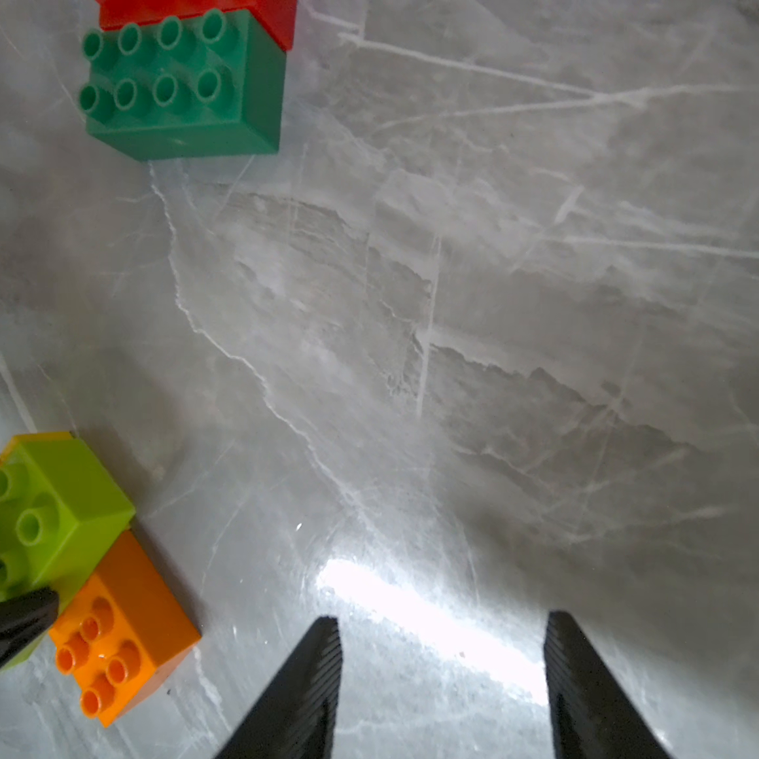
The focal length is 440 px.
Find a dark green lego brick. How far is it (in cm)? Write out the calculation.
Location: (180, 93)
Edge pixels: (81, 90), (284, 79)
Size in the image = sqrt((284 - 81)**2 + (90 - 79)**2) = 203 px
Actual size ~ 6.8 cm
Depth = focal length * actual size / size in the image = 440 * 6.8 / 203 = 14.7 cm
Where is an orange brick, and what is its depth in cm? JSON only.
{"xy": [123, 633], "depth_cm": 14.2}
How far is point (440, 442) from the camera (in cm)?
13.5
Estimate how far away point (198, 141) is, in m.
0.15
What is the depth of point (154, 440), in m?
0.17
